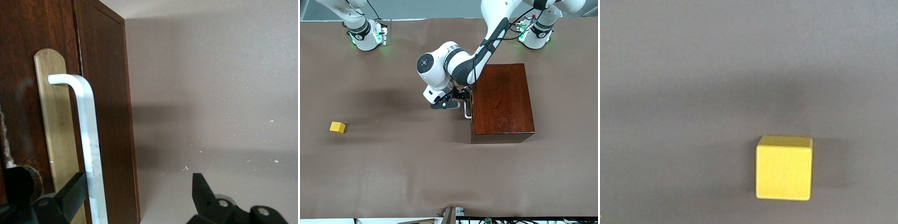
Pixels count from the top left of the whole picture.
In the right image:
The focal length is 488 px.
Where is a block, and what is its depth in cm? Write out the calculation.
Location: (784, 168)
Edges: (755, 168), (813, 168)
Span in the image = 813 − 755 = 58 px
Real span ≈ 5.2 cm
Depth = focal length × real span ÷ span in the image = 488 × 5.2 ÷ 58 = 43.8 cm
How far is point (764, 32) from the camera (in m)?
0.450
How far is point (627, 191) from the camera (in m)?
0.492
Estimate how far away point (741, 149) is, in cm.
48.0
